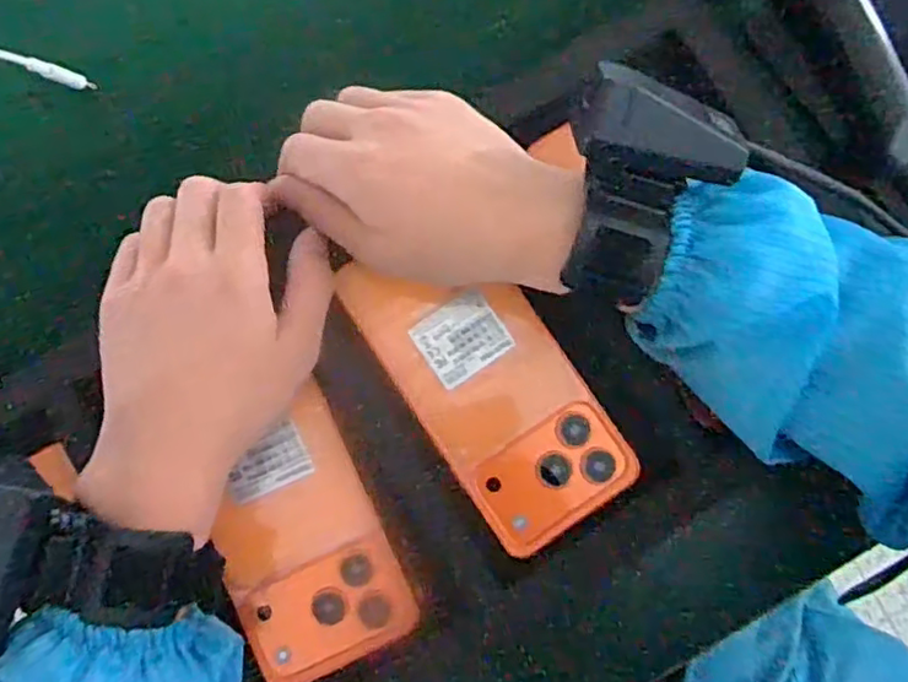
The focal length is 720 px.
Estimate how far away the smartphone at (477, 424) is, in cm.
34.8
